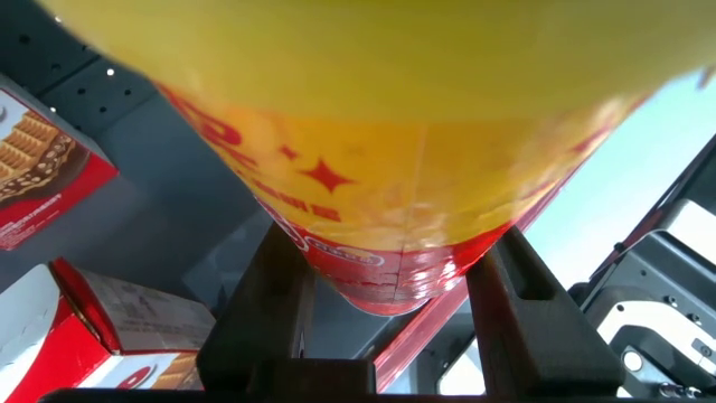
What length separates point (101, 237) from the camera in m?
0.270

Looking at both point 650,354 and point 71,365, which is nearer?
point 71,365

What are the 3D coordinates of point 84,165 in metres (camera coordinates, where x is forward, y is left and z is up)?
(0.264, 0.196, 0.029)

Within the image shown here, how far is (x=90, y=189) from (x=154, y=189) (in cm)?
4.9

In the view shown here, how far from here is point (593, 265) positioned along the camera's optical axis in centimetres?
38.2

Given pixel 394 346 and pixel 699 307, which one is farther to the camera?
pixel 699 307

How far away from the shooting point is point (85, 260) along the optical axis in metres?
0.264

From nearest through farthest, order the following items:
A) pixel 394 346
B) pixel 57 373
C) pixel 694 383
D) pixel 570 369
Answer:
pixel 570 369
pixel 57 373
pixel 394 346
pixel 694 383

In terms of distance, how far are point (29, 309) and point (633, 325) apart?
0.424 m

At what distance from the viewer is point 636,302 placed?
1.114 feet

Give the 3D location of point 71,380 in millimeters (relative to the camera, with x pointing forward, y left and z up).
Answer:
(108, 84, -52)

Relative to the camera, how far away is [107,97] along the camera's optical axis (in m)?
0.285

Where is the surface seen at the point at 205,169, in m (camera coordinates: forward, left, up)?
(0.289, 0.119, 0.028)

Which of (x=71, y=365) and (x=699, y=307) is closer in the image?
(x=71, y=365)

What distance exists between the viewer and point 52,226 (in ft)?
0.894

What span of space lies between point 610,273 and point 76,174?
1.549ft

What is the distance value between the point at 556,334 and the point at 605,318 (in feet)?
1.120

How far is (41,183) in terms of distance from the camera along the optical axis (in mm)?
248

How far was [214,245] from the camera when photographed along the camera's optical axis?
0.266 m

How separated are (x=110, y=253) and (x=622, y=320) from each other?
0.434m

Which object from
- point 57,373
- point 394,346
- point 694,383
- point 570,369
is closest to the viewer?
point 570,369

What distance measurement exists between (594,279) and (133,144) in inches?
17.42

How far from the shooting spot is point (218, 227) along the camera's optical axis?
0.271 meters
